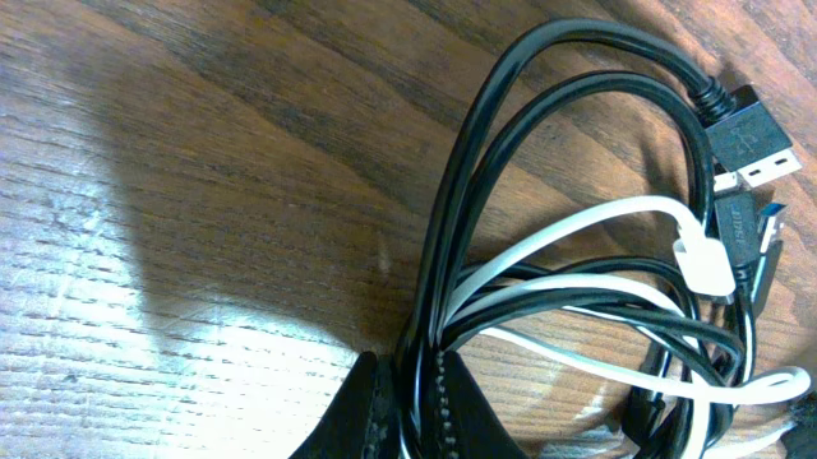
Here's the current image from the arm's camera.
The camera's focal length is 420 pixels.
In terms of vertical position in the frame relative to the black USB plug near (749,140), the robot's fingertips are further down.
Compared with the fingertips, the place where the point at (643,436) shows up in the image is lower.
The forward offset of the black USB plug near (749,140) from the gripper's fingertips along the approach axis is 0.034 meters.
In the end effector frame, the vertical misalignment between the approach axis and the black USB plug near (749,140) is 0.046 meters up.
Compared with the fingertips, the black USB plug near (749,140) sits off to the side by 0.088 meters to the right.
